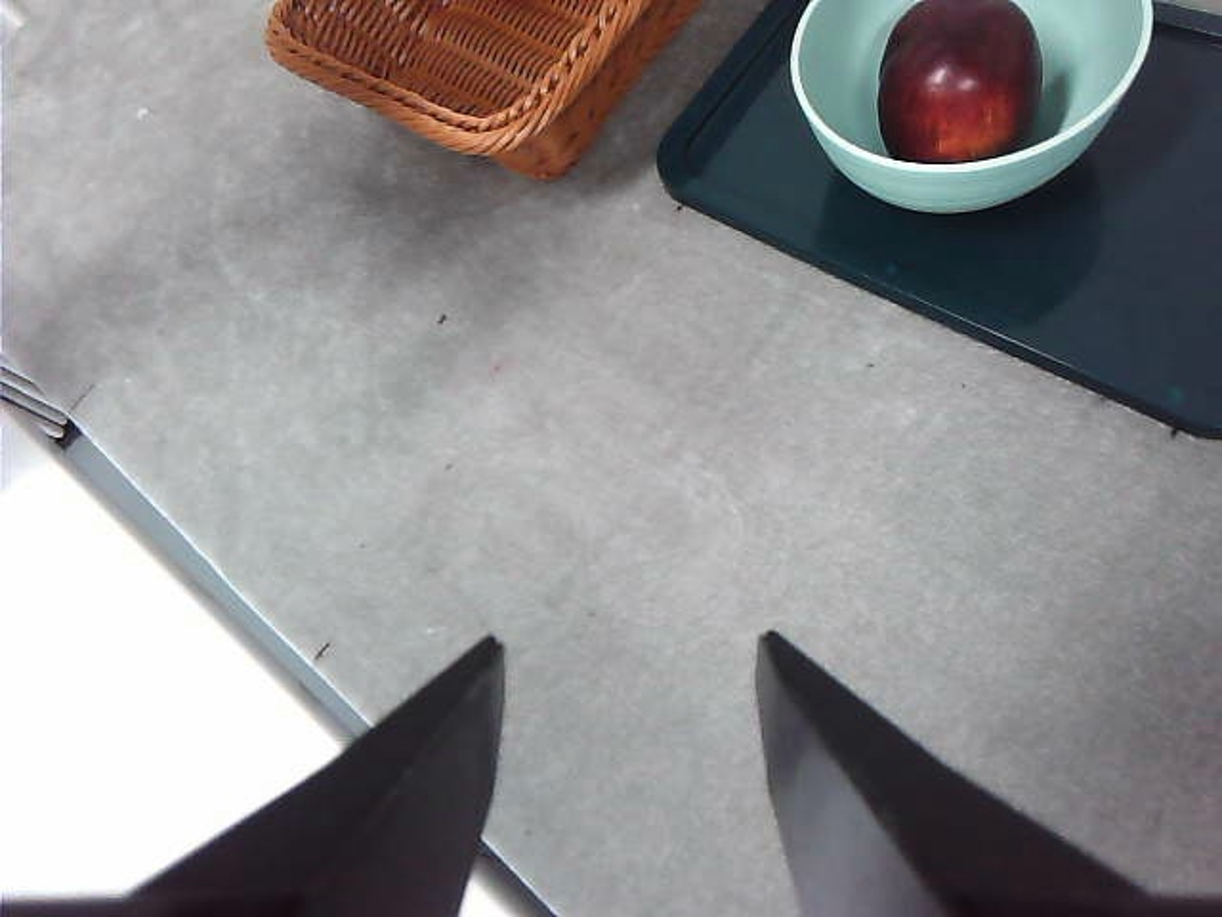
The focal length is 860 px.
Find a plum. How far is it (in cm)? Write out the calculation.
Pixel: (959, 79)
Edge pixels: (881, 82), (1039, 82)
Size in the image = 1039 - 881 = 158 px
Actual size ≈ 5.4 cm
Depth = focal length · actual size / size in the image = 860 · 5.4 / 158 = 29.4 cm
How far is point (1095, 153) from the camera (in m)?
0.337
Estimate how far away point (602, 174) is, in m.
0.410
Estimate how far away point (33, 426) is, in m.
0.458
